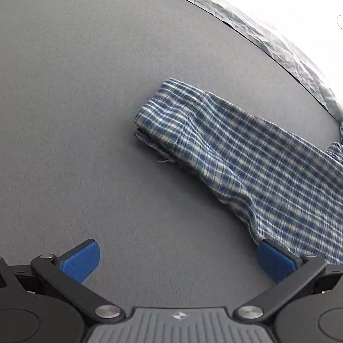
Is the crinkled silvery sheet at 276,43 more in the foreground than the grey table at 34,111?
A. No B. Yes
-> A. No
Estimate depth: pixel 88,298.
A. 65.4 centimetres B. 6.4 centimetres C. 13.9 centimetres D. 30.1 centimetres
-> B. 6.4 centimetres
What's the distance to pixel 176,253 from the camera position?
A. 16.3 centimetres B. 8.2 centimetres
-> A. 16.3 centimetres
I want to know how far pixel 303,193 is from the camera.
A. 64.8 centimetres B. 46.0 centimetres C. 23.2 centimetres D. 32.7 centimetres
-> C. 23.2 centimetres
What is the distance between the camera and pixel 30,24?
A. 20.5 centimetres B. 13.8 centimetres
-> A. 20.5 centimetres
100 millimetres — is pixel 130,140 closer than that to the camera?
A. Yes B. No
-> B. No
